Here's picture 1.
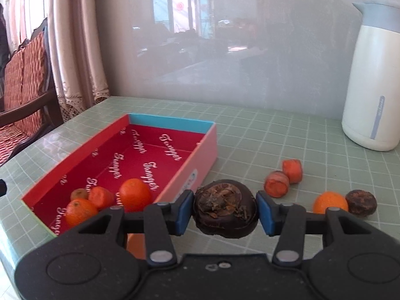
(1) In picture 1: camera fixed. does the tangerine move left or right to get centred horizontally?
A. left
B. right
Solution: A
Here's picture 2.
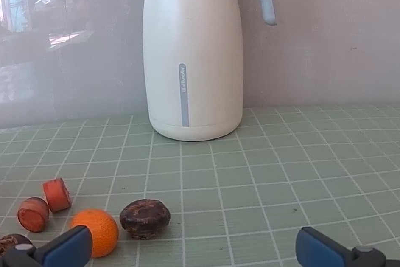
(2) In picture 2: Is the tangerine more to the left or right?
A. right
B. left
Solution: B
